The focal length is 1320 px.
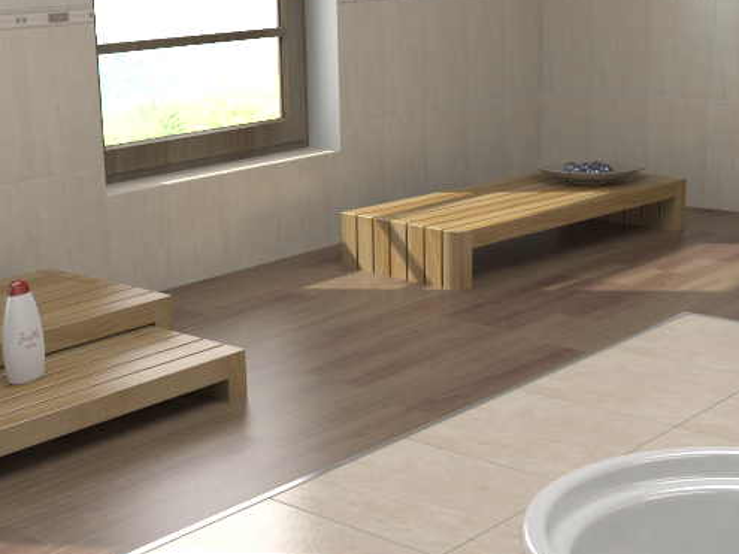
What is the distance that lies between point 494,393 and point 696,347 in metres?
0.77

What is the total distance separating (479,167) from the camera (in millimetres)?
6434

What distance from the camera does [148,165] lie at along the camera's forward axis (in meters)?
5.06

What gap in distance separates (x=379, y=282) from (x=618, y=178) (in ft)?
4.18

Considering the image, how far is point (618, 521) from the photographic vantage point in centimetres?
313

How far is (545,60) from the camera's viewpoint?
21.9 feet

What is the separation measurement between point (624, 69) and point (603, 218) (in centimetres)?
81

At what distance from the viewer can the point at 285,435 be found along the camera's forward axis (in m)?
3.45

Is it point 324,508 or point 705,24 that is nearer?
point 324,508

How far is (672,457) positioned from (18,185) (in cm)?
237

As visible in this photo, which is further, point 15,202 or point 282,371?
point 15,202

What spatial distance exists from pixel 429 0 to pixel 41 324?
3039mm

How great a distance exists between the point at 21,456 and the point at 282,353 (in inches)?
41.8

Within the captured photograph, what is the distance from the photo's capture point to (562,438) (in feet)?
11.2

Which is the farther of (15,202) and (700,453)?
(15,202)

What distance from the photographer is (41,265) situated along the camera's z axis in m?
4.53

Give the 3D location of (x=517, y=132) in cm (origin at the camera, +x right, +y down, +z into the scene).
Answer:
(73, -71, 663)

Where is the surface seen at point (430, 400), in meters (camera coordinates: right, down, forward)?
(0.17, 0.35, 3.70)

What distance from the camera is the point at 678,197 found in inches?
228

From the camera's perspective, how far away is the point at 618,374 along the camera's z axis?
3906 millimetres

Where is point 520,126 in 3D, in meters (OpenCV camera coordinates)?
(0.74, -0.74, 6.64)

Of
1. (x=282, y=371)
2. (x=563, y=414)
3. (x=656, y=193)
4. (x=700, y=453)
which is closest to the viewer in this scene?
(x=700, y=453)

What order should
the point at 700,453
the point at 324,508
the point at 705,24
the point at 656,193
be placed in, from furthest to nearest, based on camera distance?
the point at 705,24 > the point at 656,193 > the point at 700,453 > the point at 324,508
